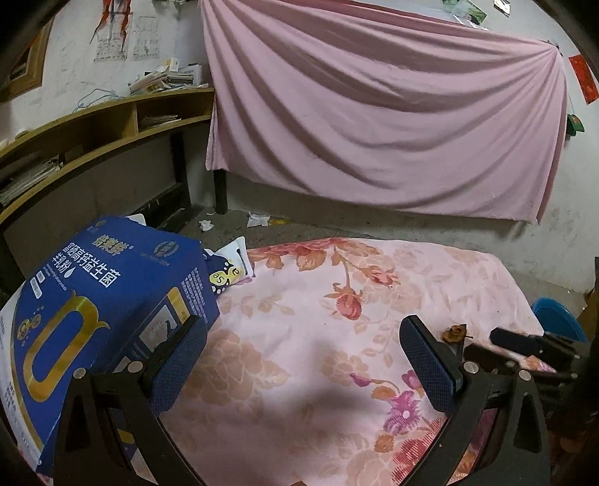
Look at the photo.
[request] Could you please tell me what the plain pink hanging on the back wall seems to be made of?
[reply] Fabric
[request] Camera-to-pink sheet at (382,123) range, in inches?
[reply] 31.4
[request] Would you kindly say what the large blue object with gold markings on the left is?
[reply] It is a printed box, probably product packaging.
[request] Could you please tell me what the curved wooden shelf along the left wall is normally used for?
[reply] Holding or storing things
